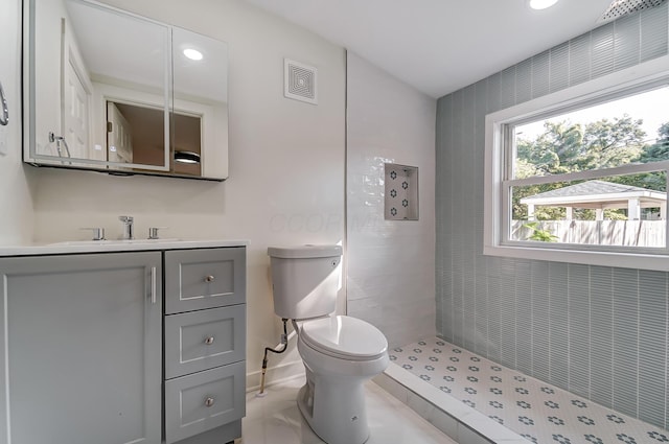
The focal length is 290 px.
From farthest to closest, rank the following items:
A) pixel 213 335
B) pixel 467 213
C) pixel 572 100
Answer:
1. pixel 467 213
2. pixel 572 100
3. pixel 213 335

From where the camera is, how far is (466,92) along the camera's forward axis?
7.29ft

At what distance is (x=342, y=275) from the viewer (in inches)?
78.4

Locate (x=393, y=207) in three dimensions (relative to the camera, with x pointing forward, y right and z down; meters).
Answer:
(2.35, 0.48, -0.12)

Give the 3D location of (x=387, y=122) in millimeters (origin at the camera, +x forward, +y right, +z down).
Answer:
(2191, 397, -746)

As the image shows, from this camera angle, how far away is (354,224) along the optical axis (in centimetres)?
204

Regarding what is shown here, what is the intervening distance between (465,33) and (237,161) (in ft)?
4.96

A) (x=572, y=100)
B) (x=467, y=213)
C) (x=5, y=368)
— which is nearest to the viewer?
(x=5, y=368)

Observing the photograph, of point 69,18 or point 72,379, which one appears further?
point 69,18

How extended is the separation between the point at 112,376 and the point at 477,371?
6.42ft

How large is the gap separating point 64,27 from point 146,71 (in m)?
0.32

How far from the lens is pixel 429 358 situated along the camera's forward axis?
2057 mm

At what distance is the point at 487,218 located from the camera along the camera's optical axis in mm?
2041

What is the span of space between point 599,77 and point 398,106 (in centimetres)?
116

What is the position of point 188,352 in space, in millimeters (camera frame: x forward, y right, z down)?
(1148, -574, 515)

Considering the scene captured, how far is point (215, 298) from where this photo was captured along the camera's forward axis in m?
1.21

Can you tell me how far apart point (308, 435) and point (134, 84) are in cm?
184

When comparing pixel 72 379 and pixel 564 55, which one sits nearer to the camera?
pixel 72 379

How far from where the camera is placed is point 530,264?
1853 mm

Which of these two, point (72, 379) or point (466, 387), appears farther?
point (466, 387)

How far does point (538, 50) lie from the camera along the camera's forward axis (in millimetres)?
1770

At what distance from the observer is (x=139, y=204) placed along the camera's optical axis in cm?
142

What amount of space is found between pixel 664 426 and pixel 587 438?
394mm
